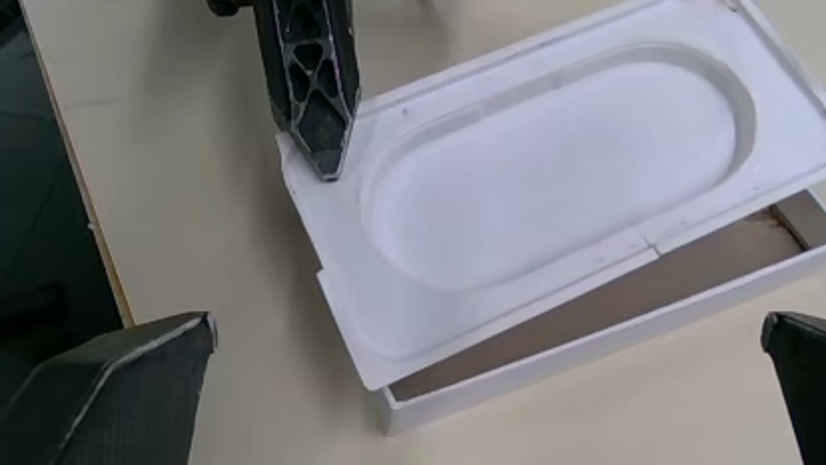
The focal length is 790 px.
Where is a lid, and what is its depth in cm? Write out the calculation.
Pixel: (539, 168)
Edges: (324, 265), (791, 57)
Span in the image = sqrt((791 - 324)**2 + (265 - 57)**2) = 511 px
Actual span ~ 17.1 cm
Distance from the camera = focal length * actual span / span in the image = 790 * 17.1 / 511 = 26.4 cm
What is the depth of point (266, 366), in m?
0.26
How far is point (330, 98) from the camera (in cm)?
24.1
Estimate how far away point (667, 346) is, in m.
0.26
